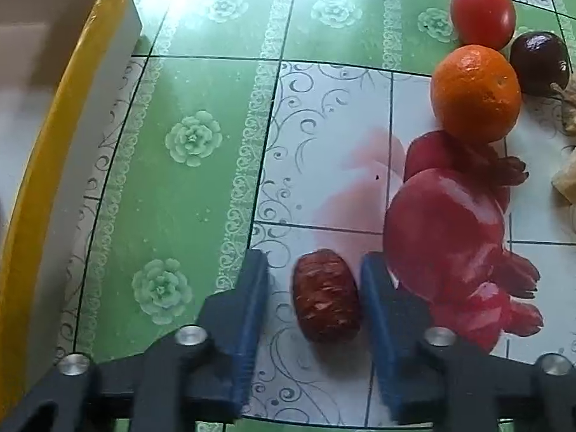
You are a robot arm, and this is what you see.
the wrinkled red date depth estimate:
11 centimeters.
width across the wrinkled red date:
2 centimeters.
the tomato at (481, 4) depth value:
14 centimeters.
